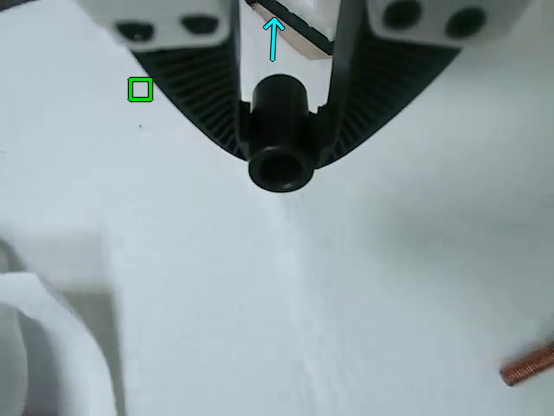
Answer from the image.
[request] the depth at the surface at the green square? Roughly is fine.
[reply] around 0.23 metres
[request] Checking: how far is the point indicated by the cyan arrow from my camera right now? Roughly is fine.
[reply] around 0.24 metres
